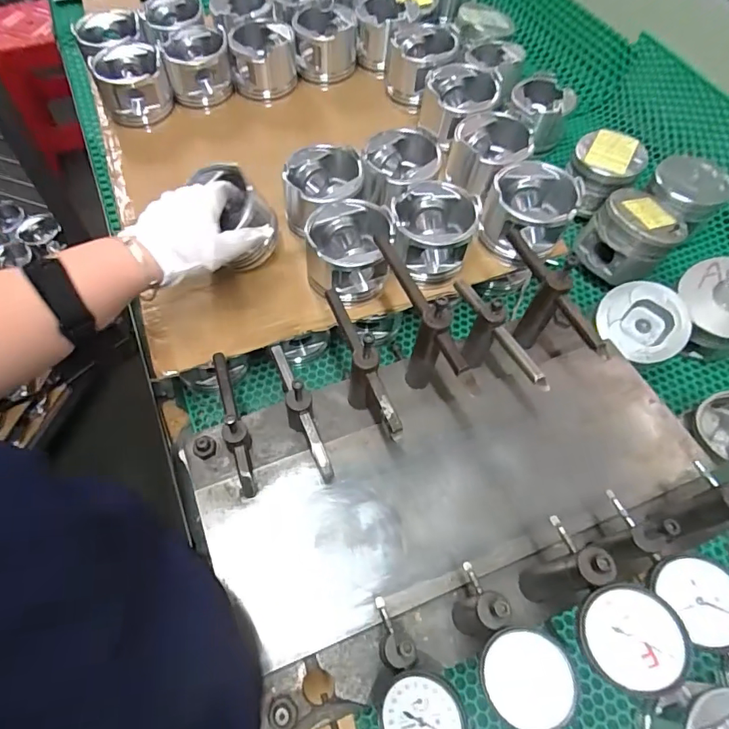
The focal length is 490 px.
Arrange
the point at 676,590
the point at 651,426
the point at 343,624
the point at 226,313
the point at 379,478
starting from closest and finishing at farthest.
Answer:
the point at 676,590, the point at 343,624, the point at 379,478, the point at 651,426, the point at 226,313

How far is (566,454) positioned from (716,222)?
1.937 ft

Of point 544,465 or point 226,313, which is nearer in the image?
point 544,465

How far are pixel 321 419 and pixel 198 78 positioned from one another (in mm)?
568

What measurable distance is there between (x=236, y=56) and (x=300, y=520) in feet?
2.180

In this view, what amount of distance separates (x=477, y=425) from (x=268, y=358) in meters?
0.285

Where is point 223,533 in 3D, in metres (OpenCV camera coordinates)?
(-0.119, 0.140, 0.393)

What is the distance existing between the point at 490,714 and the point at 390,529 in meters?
0.216

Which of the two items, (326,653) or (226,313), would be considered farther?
(226,313)

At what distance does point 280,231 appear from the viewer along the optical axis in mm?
606

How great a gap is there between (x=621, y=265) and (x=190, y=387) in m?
0.579

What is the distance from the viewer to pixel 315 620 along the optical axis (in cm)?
36.9

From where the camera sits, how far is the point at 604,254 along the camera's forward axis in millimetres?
699

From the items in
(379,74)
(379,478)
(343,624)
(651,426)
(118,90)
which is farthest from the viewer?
(379,74)

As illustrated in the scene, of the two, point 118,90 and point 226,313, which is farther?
point 118,90

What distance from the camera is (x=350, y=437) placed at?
44.6cm

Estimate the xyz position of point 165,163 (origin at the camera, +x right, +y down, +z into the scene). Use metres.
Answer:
(-0.308, -0.305, 0.717)

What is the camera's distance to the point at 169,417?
1.921 feet

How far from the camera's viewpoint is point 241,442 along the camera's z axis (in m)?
0.420

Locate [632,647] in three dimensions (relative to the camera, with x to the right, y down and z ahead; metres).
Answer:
(0.148, 0.160, 0.292)

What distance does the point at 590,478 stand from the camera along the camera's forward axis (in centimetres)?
43.7

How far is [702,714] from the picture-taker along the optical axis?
42.1 centimetres

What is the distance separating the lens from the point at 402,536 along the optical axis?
403 millimetres
